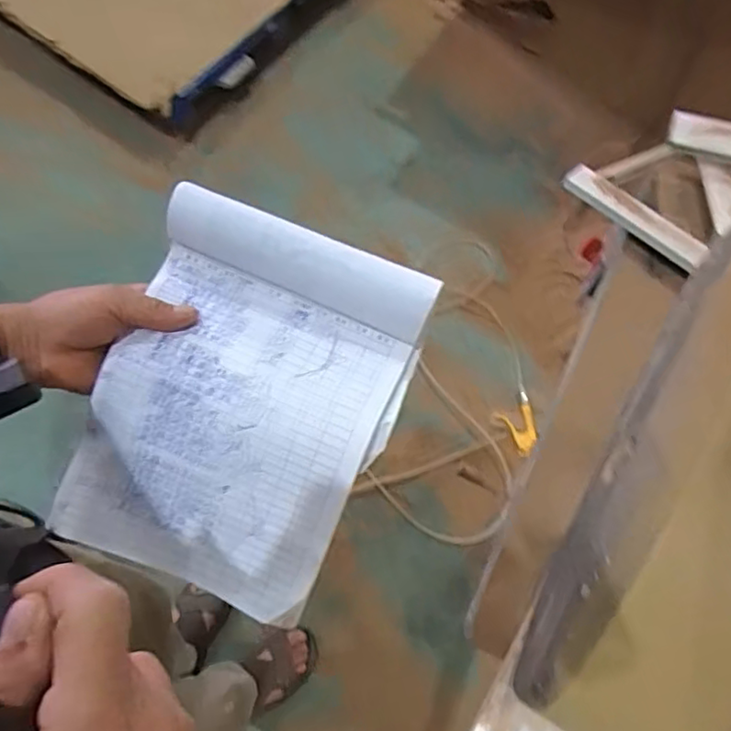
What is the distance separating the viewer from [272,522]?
19.15 inches

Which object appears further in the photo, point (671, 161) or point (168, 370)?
point (671, 161)

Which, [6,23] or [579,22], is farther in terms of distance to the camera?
[6,23]

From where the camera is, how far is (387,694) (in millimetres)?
1330

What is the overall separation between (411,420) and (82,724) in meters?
1.30

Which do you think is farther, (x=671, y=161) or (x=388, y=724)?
(x=388, y=724)

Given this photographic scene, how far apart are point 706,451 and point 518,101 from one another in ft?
5.95

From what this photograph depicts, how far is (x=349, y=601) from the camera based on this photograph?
4.605ft

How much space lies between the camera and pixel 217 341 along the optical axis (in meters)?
0.49

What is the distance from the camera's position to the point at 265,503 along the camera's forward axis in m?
0.48

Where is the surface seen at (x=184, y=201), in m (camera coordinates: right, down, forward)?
(-0.140, -0.127, 0.489)

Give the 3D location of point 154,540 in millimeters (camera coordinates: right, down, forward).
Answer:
(-168, 139, 503)

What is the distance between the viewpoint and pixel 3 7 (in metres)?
2.02

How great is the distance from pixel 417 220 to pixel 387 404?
4.609 feet

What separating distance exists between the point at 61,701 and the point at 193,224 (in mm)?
368

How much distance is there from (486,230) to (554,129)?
0.54m

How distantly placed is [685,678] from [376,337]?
1.097ft

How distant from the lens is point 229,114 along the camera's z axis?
184.2cm

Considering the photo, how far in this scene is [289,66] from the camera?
1918 millimetres

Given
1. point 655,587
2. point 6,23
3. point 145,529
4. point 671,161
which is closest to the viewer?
point 655,587

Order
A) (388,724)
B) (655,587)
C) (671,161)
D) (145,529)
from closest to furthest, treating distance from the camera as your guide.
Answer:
1. (655,587)
2. (145,529)
3. (671,161)
4. (388,724)

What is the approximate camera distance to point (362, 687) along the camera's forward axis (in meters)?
1.34

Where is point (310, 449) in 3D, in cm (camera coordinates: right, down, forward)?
(-4.0, 6.2, 46.7)
